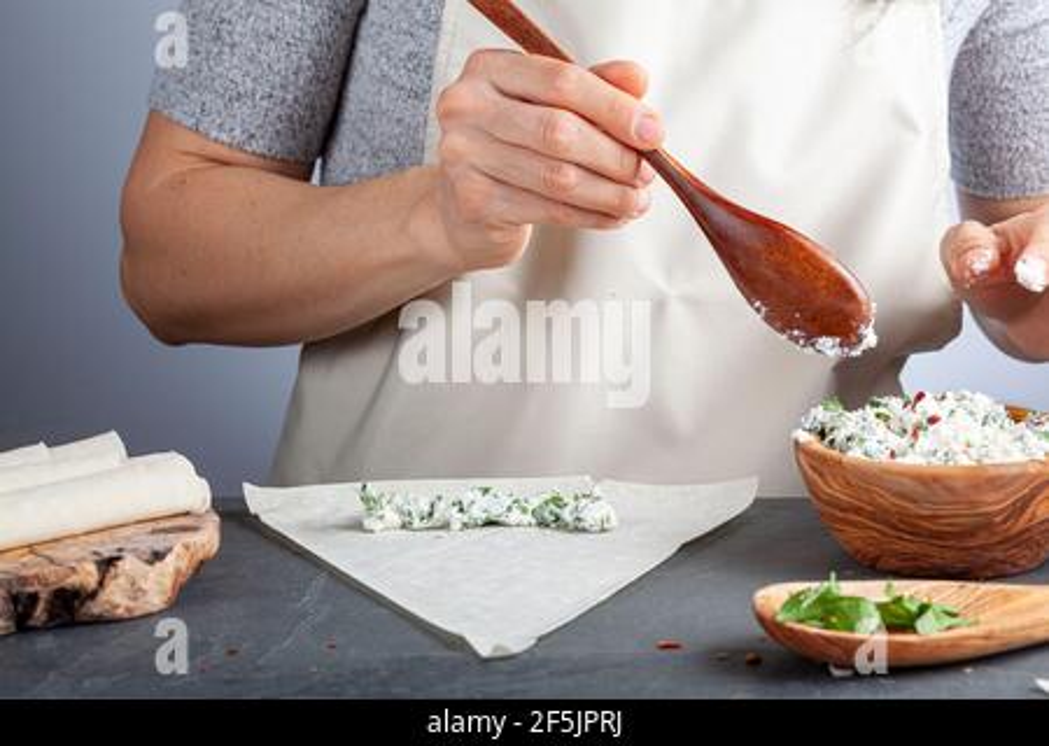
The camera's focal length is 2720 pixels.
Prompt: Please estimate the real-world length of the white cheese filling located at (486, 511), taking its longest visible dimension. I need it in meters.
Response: 0.100 meters

